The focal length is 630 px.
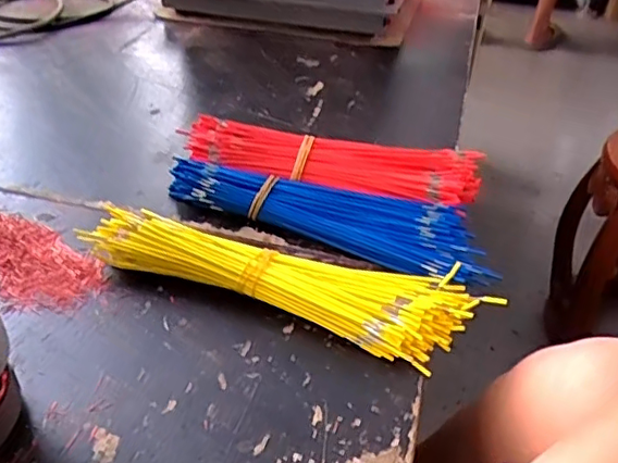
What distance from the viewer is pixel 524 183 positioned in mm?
1592

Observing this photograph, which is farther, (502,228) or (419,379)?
(502,228)

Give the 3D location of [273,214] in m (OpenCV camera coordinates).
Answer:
(-0.028, -0.013, 0.494)

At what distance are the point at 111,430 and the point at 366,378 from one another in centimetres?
15.1

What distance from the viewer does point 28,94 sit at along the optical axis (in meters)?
0.698

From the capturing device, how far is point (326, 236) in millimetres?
482

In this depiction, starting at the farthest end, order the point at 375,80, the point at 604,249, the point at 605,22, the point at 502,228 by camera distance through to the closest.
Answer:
1. the point at 605,22
2. the point at 502,228
3. the point at 604,249
4. the point at 375,80

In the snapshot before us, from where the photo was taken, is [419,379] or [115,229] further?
[115,229]

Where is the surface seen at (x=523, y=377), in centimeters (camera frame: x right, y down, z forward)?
(14.0, 9.5, 40.9)

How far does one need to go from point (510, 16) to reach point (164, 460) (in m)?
2.502

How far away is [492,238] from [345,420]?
3.638 feet

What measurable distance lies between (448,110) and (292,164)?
264 mm

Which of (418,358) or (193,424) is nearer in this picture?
(193,424)

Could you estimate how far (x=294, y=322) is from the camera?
16.60 inches

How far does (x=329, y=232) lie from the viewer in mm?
483

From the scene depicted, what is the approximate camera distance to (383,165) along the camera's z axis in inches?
21.29

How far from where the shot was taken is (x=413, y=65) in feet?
2.628

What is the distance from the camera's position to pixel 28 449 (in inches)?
13.54

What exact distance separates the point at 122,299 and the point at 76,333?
3.8 cm

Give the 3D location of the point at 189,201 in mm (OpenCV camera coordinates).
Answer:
(-98, -25, 517)

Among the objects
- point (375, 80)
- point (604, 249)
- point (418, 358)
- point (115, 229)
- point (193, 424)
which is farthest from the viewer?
point (604, 249)

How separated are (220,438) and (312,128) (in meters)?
0.373

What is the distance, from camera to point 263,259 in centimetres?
43.7
